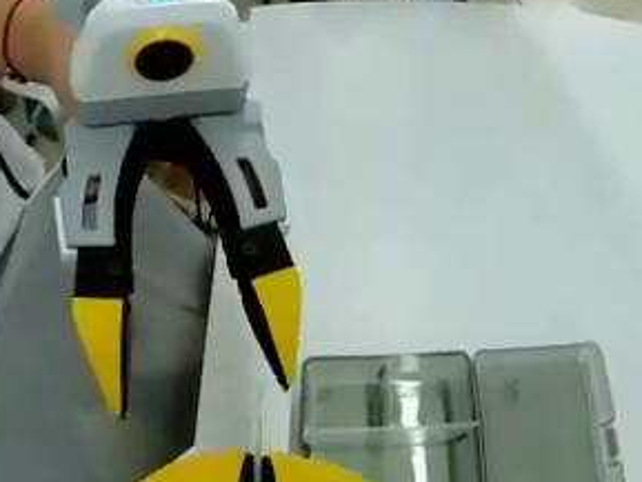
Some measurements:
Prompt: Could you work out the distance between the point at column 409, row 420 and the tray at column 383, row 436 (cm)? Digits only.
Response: 2.3

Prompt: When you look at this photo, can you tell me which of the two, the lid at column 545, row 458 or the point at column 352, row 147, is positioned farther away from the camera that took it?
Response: point at column 352, row 147

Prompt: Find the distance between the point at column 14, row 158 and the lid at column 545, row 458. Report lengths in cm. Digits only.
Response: 42.9

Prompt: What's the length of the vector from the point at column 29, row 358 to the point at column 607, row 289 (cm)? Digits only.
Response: 48.2

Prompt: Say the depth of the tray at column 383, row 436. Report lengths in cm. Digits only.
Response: 32.0

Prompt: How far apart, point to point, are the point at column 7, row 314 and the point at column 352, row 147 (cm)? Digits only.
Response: 37.6

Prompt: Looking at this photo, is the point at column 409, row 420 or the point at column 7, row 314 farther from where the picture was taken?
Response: point at column 409, row 420

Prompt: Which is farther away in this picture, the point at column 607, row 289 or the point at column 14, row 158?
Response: point at column 607, row 289

